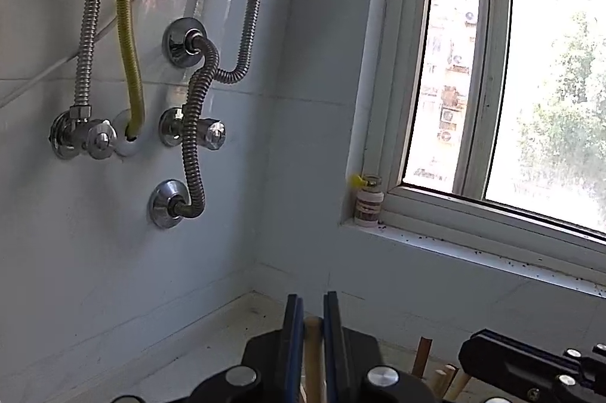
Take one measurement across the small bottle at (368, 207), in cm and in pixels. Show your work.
Real size ≈ 8.5 cm
Edges: (368, 226), (369, 175)
Size in the image = sqrt((369 - 368)^2 + (226 - 175)^2) = 51 px
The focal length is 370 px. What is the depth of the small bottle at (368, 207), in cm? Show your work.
Distance = focal length * real size / size in the image = 370 * 8.5 / 51 = 61.7 cm
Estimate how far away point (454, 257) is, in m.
0.515
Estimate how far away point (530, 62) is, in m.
0.509
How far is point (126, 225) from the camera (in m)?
0.396
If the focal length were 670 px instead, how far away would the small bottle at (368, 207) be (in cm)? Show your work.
Distance = focal length * real size / size in the image = 670 * 8.5 / 51 = 111.7 cm
